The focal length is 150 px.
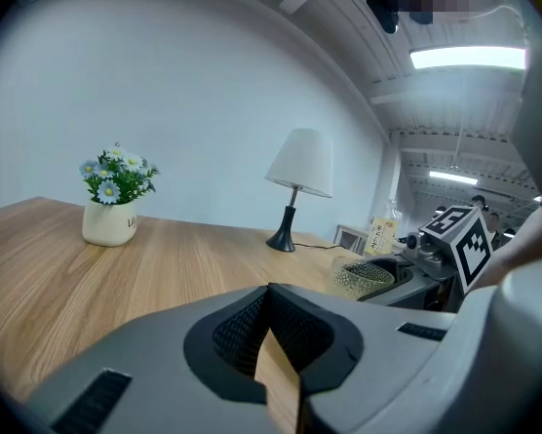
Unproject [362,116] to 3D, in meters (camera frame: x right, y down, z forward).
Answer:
(1.077, -1.169, 1.339)

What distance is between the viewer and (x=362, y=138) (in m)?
1.427

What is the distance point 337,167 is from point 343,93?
794mm

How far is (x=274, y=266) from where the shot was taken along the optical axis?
1.010 ft

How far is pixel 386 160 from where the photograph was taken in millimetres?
1875

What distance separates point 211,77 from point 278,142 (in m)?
0.605

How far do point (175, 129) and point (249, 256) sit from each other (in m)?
0.787

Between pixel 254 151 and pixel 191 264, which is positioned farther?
pixel 254 151

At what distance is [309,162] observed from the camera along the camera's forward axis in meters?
0.293

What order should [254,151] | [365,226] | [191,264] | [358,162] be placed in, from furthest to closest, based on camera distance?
[365,226]
[358,162]
[254,151]
[191,264]

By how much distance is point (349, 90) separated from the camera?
111.8 cm

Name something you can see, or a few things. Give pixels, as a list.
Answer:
- cup (362,278)

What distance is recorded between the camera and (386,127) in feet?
5.403

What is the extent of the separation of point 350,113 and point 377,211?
1.484 meters

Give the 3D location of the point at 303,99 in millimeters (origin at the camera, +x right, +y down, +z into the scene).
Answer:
(255, -906, 931)

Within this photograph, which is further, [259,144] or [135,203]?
[259,144]

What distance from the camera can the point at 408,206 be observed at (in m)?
3.344

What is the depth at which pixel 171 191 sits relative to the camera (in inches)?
27.96
